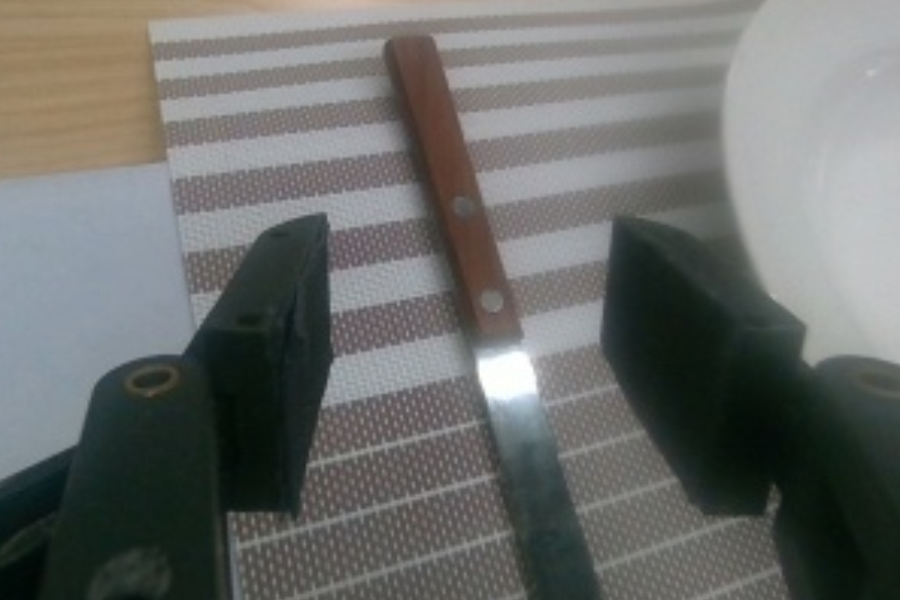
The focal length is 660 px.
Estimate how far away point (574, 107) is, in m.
0.214
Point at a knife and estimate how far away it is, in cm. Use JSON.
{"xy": [462, 216], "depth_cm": 17.7}
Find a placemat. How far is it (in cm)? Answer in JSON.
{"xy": [583, 74], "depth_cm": 22.4}
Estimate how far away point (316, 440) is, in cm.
15.1
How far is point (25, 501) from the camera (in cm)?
6.7
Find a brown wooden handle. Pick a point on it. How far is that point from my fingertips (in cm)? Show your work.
Where the fingertips would meet: at (461, 269), depth ≈ 11.2 cm
Brown wooden handle: at (486, 298), depth ≈ 17.4 cm
Ahead = object depth - fingertip depth = 17.4 - 11.2 = 6.2 cm
Right of the fingertips ≈ 1.2 cm
Down from the fingertips ≈ 0.9 cm
Distance = √(ahead² + right² + down²) = √(6.2² + 1.2² + 0.9²) = 6.4 cm
